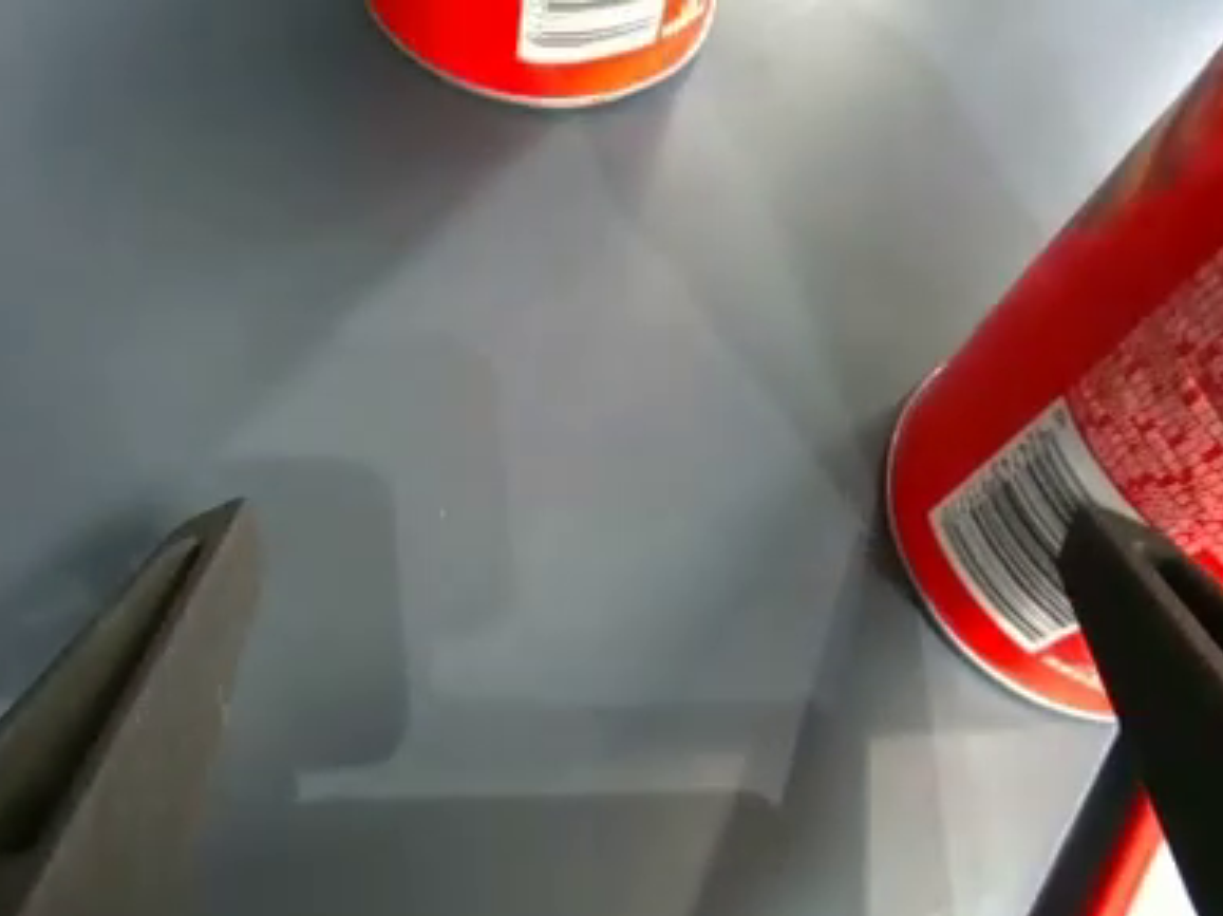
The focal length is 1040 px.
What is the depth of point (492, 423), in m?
0.16
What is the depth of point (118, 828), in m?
0.09
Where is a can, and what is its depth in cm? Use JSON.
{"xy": [546, 52], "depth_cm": 17.0}
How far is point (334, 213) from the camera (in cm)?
17.1
